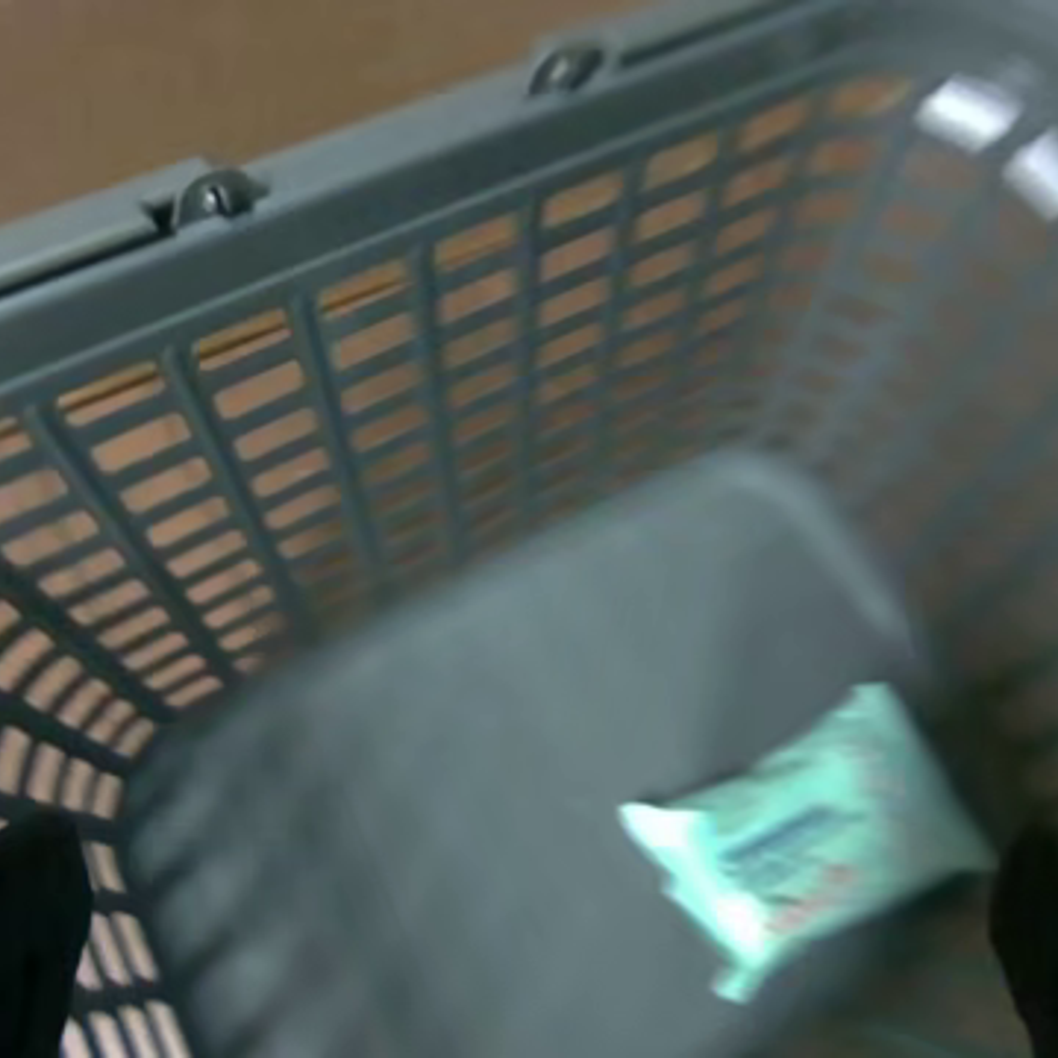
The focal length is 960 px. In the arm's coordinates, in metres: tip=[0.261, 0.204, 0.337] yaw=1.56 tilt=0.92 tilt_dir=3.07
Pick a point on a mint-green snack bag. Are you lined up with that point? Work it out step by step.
Mint-green snack bag: at (800, 847)
Going straight down, the gripper lands at: (469, 968)
Offset right in the image ≈ 0.135 m
Offset up in the image ≈ 0.045 m
Image right, in the arm's axes = (cos(yaw), sin(yaw)) = (cos(1.56), sin(1.56)) = (0.011, 1.000)
Image up, in the arm's axes = (-sin(yaw), cos(yaw)) = (-1.000, 0.011)
Move = offset right × image right + offset up × image up = 0.135 × (0.011, 1.000) + 0.045 × (-1.000, 0.011) = (-0.044, 0.135) m
Goal = tip + move = (0.261, 0.204) + (-0.044, 0.135) = (0.217, 0.339) m
Distance to move = √((-0.044)² + 0.135²) = 0.142 m
Lined up (within 0.02 m)? 0.142 ≥ 0.02, so no
